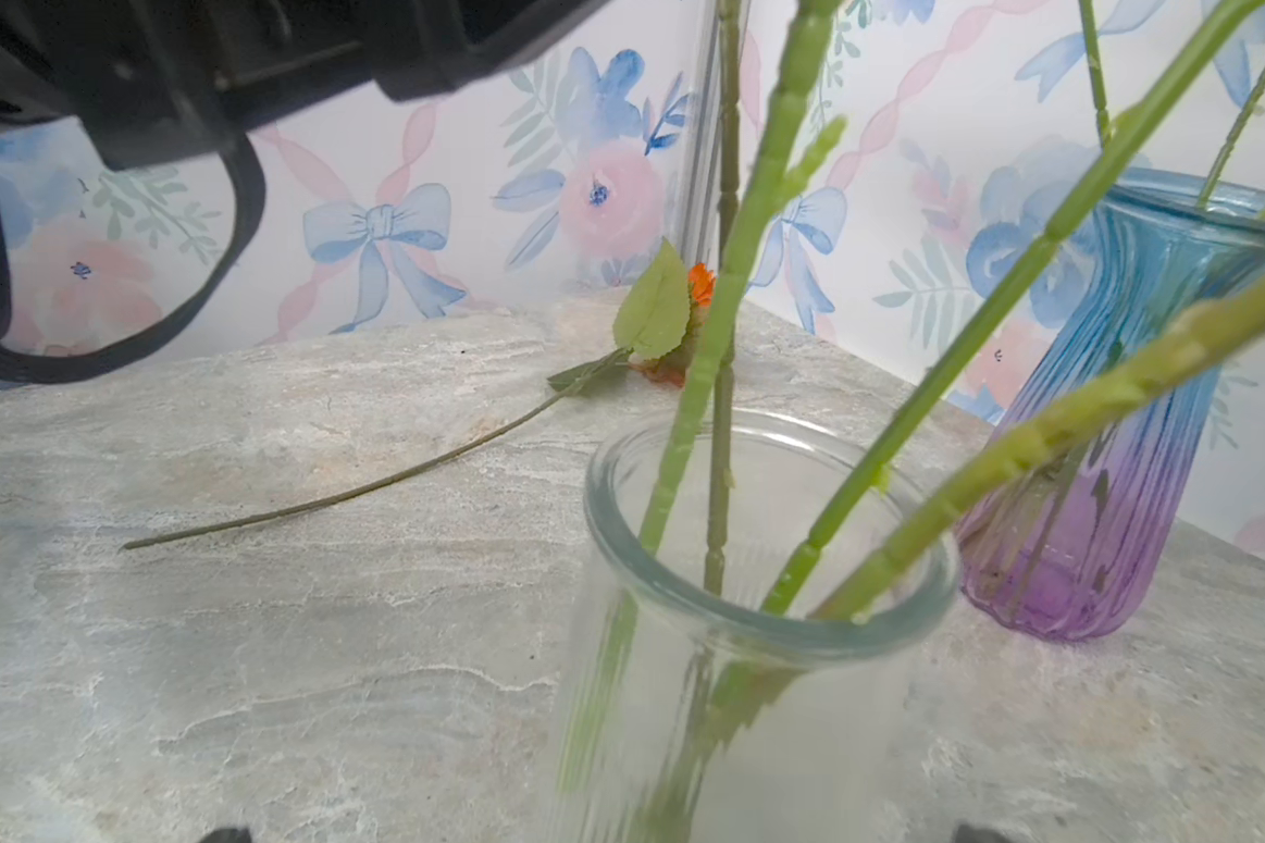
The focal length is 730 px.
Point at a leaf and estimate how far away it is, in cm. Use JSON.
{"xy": [655, 309], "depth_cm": 59.3}
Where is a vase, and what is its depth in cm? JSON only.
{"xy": [1062, 545], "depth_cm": 39.3}
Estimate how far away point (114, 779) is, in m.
0.29
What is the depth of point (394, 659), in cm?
35.5
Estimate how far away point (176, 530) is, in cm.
41.6
